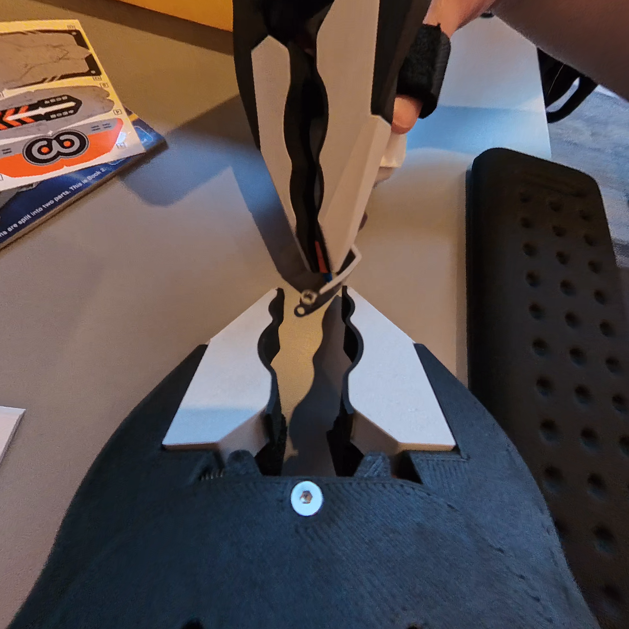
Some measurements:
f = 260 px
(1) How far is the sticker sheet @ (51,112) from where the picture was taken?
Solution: approximately 0.163 metres
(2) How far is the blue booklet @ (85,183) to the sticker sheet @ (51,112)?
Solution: approximately 0.058 metres
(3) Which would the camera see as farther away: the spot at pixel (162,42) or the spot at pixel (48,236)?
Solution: the spot at pixel (162,42)
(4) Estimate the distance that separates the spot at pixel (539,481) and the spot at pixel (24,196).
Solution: approximately 0.305 metres
